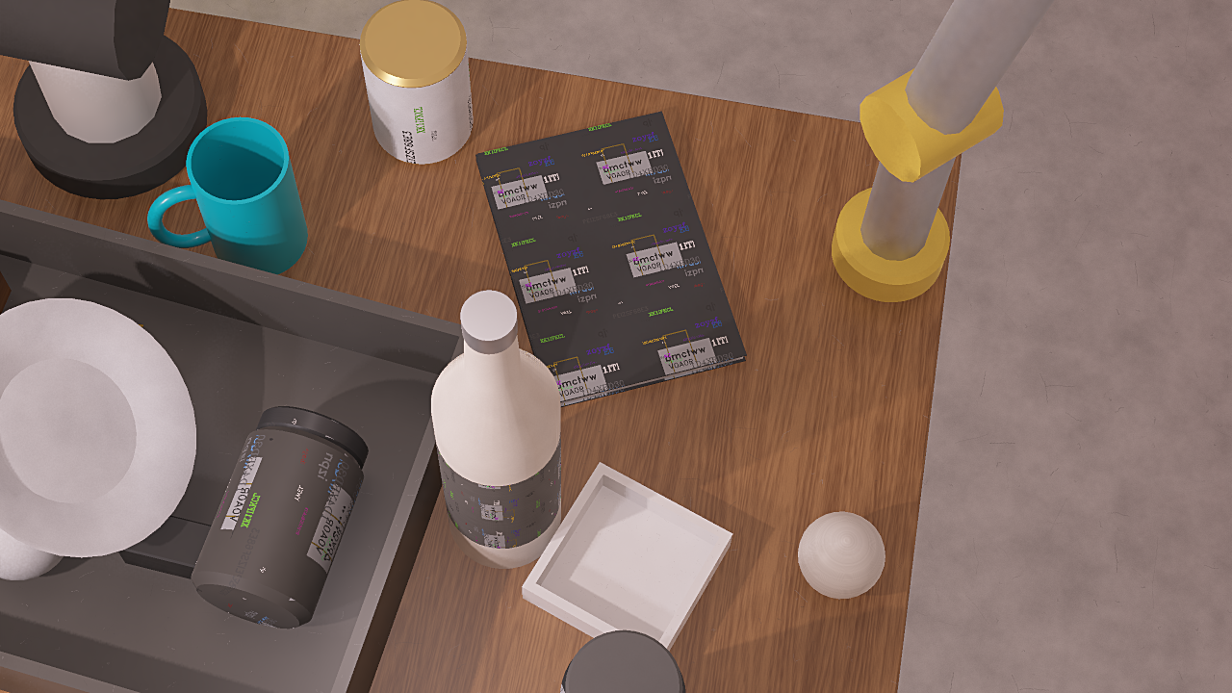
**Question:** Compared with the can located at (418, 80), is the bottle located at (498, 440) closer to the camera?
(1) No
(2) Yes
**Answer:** 2

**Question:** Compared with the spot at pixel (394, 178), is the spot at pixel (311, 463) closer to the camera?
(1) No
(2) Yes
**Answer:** 2

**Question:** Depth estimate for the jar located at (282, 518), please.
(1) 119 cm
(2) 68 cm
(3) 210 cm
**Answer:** 1

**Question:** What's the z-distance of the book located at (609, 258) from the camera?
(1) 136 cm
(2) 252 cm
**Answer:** 1

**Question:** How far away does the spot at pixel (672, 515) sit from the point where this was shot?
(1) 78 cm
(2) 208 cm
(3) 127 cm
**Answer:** 3

